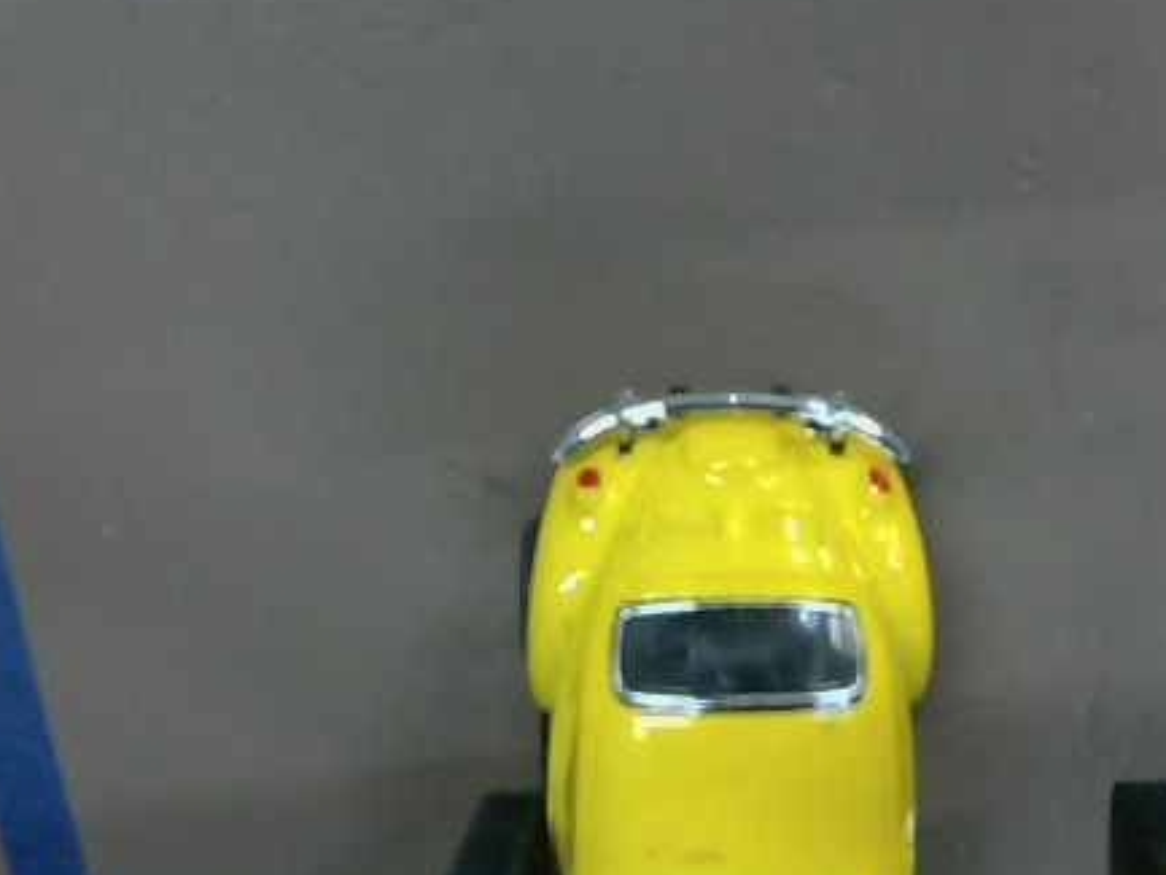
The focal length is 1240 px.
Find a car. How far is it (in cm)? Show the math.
Location: (731, 768)
Opposite edges: (542, 714), (911, 714)
Size in the image = 911 - 542 = 369 px
Physical size ~ 4.0 cm
Distance = focal length * physical size / size in the image = 1240 * 4.0 / 369 = 13.4 cm
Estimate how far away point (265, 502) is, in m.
0.15
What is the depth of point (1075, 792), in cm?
16.8
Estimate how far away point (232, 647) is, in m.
0.16
